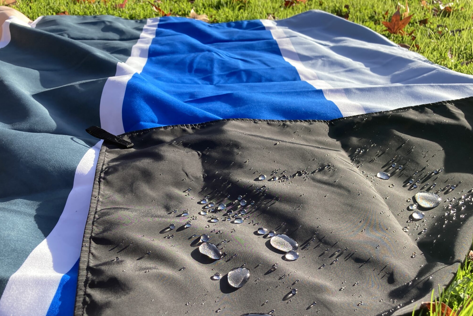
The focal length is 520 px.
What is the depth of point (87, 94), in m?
0.598
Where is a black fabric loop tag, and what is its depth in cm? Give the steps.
Location: (108, 137)
Edge pixels: (87, 128), (133, 147)
Size in pixels = sqrt((133 - 87)^2 + (147 - 128)^2) = 50 px
Physical size ≈ 5.3 cm
Depth = focal length * physical size / size in pixels = 520 * 5.3 / 50 = 55.1 cm
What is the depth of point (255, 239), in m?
0.441
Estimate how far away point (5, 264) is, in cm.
40.9
